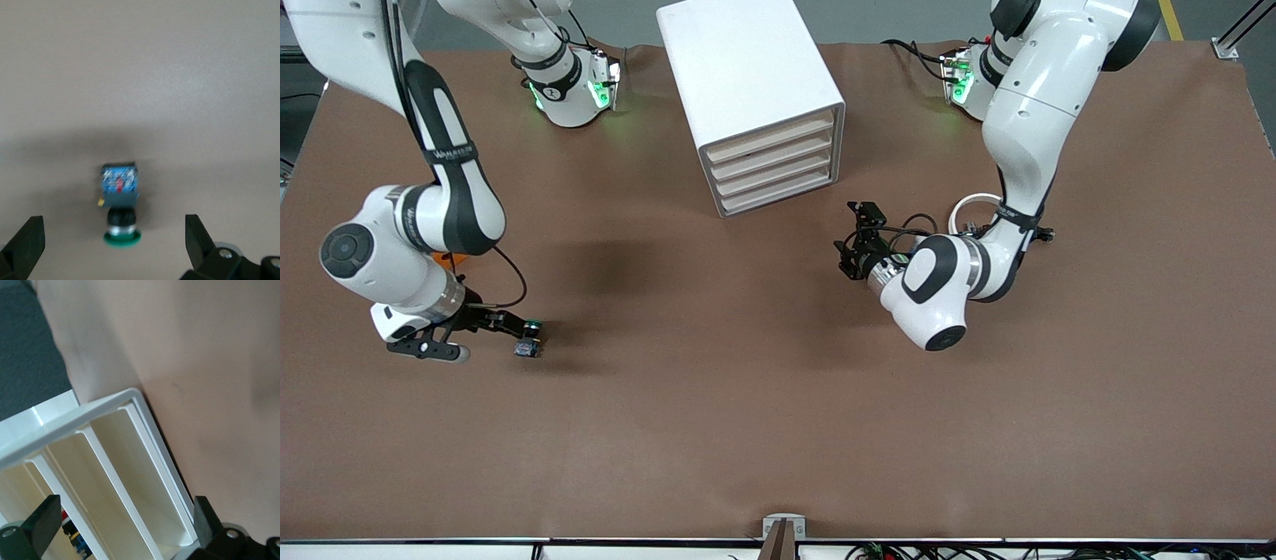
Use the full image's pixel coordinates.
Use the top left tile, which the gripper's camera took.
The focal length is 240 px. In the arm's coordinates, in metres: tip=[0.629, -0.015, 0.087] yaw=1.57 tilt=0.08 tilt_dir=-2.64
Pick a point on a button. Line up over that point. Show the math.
Button: pixel (119, 206)
Going straight down, the gripper lands at: (121, 191)
Gap right in the picture ≈ -0.002 m
Gap up in the picture ≈ -0.016 m
Picture right, in the arm's axes = (cos(yaw), sin(yaw)) = (cos(1.57), sin(1.57)) = (0.001, 1.000)
Picture up, in the arm's axes = (-sin(yaw), cos(yaw)) = (-1.000, 0.001)
Move = gap right * picture right + gap up * picture up = -0.002 * (0.001, 1.000) + (-0.016) * (-1.000, 0.001) = (0.016, -0.002) m
New position = tip + move = (0.629, -0.015) + (0.016, -0.002) = (0.645, -0.017) m
Length of the move = sqrt(0.016^2 + (-0.002)^2) = 0.016 m
Lined up to begin with (within 0.02 m)? 0.016 < 0.02, so yes
